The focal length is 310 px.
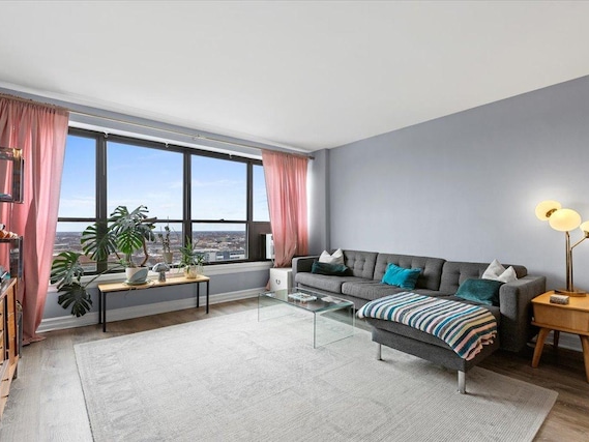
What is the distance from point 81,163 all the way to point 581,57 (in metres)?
5.15

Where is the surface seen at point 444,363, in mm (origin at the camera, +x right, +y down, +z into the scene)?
(1081, 1028, 2258)

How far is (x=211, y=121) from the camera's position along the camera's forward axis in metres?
4.20

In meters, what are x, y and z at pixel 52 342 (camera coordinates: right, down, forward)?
(-2.41, 1.20, 3.12)

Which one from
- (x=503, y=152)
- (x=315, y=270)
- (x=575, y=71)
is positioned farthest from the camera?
(x=315, y=270)

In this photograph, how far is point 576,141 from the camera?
2.98 meters

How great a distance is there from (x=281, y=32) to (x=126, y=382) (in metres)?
2.81

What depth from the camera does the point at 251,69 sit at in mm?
2806

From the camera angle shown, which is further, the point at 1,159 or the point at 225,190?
the point at 225,190

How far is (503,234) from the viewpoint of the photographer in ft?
11.3

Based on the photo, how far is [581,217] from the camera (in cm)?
293

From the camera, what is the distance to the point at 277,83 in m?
3.06

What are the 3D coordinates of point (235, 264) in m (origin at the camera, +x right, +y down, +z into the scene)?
(-0.92, 0.68, 4.91)

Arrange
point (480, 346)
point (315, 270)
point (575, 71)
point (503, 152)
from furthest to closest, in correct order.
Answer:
1. point (315, 270)
2. point (503, 152)
3. point (575, 71)
4. point (480, 346)

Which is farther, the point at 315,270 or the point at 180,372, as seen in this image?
the point at 315,270

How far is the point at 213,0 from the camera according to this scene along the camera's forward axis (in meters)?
1.97

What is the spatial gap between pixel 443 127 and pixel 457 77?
1120 millimetres

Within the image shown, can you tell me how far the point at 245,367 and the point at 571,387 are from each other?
2406mm

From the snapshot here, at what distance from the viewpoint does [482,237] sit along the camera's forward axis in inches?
142

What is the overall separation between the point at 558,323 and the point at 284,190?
151 inches

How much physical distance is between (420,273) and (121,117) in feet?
13.4

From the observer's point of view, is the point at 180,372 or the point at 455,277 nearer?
the point at 180,372

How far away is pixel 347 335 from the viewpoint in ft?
10.8
